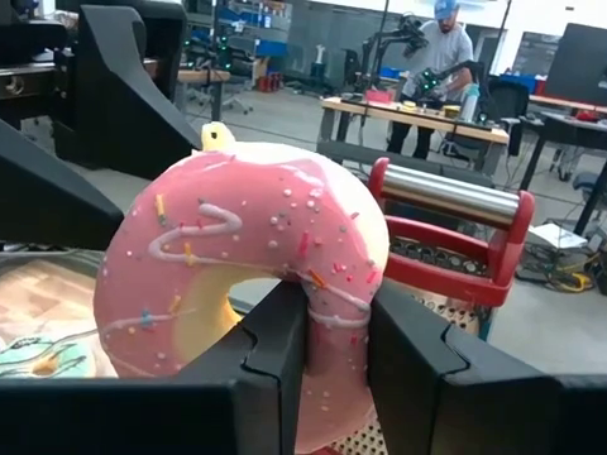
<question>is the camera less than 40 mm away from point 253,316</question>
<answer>no</answer>
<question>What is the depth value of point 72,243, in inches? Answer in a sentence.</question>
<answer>The camera is separated from point 72,243 by 4.0 in.</answer>
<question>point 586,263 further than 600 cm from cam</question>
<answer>no</answer>
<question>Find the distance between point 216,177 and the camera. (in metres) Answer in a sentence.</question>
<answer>The estimated depth of point 216,177 from the camera is 0.094 m.</answer>
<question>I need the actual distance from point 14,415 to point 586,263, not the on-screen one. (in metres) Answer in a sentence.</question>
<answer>The 3D distance between point 14,415 and point 586,263 comes to 3.792 m.</answer>
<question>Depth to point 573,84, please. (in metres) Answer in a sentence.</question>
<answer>Relative to the camera, point 573,84 sits at a depth of 2.854 m.</answer>
